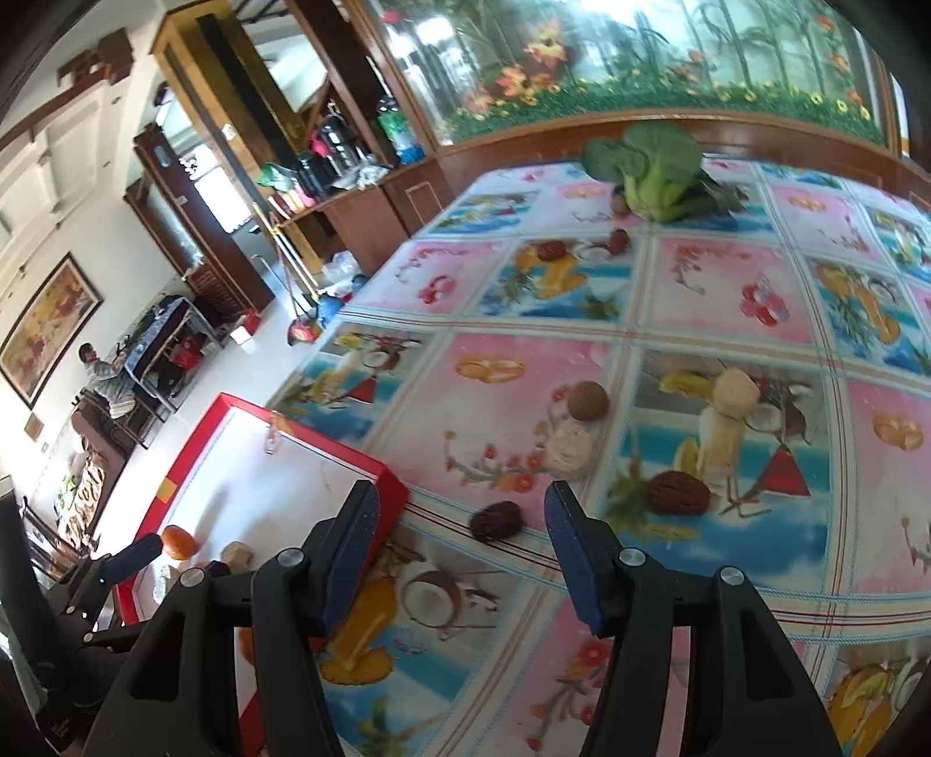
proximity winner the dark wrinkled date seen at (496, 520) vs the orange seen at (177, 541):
The dark wrinkled date.
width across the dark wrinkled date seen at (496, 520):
2.6 cm.
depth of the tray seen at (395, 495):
18.5 cm.
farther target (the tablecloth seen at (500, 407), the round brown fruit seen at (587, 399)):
The tablecloth.
